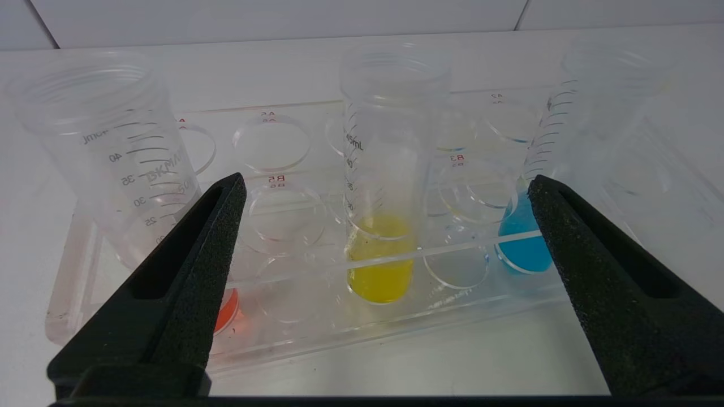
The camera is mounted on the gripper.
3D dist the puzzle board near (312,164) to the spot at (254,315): No puzzle board visible
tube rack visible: True
